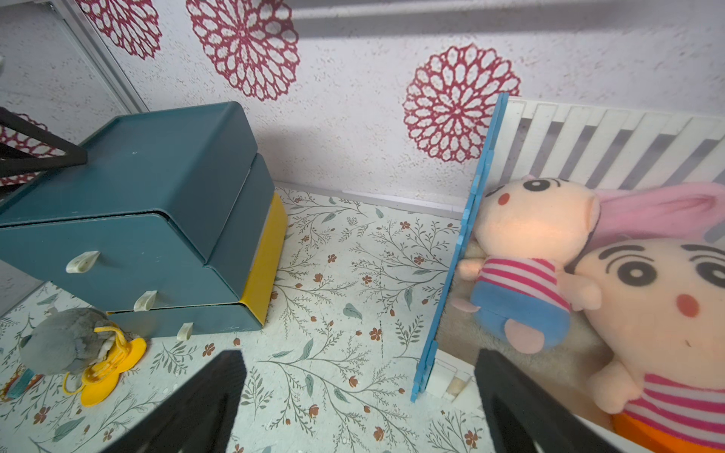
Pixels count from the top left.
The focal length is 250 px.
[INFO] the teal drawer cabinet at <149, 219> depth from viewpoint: 8.5 in
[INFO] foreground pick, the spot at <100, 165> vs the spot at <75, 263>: the spot at <75, 263>
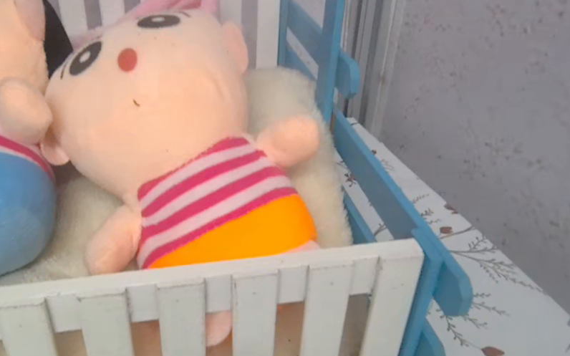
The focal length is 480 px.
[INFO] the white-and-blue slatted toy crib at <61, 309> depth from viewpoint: 7.0 in
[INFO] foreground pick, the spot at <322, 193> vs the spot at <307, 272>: the spot at <307, 272>
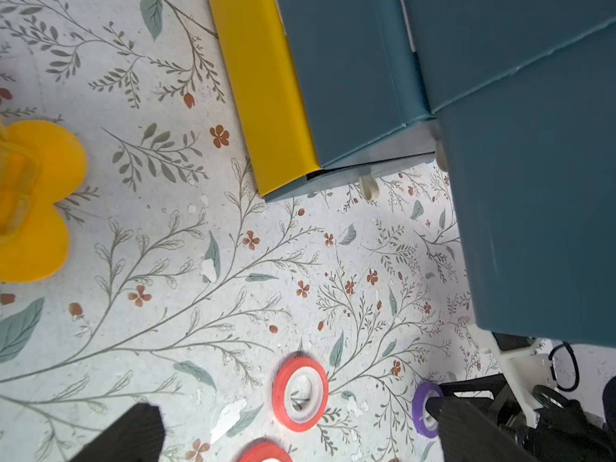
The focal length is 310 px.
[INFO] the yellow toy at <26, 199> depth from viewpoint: 6.3 in
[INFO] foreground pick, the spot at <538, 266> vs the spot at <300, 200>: the spot at <538, 266>
